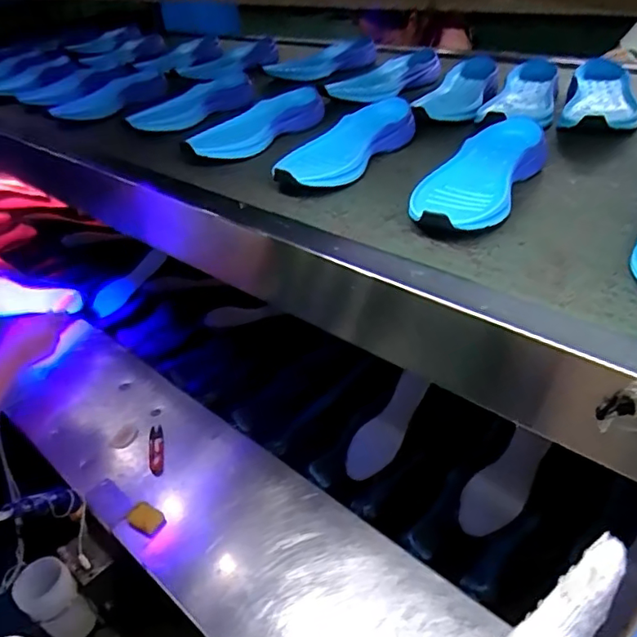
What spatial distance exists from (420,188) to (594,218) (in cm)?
17.3

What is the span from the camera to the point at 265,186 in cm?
68.0

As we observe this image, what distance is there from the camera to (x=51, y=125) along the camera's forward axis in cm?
103.2

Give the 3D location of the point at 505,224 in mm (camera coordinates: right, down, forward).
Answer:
(185, -93, 532)

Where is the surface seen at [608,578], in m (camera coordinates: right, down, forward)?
(0.149, 0.134, 0.276)

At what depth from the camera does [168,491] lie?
33.24 inches

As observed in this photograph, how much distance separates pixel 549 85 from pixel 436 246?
0.489 meters

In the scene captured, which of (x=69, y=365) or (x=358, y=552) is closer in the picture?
(x=358, y=552)

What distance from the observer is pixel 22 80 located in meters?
1.316

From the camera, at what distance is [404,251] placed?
20.03 inches

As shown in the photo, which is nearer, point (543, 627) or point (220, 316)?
point (543, 627)

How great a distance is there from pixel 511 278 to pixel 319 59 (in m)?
0.805

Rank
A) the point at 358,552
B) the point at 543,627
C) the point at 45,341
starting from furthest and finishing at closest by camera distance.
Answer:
the point at 45,341
the point at 358,552
the point at 543,627

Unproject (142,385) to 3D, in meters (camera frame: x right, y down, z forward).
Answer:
(-0.343, 0.131, 1.044)

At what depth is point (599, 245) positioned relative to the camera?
0.485 metres

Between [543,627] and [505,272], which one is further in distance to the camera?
[505,272]

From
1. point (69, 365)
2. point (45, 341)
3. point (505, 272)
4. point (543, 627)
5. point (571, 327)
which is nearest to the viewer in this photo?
point (543, 627)

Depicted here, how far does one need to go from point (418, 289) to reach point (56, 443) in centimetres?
80.1

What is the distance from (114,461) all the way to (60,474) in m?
0.095

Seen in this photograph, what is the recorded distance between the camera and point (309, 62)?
3.581ft

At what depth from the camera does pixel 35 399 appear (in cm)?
107.8

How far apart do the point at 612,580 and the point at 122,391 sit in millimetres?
935

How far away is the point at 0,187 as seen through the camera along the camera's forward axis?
6.260 ft
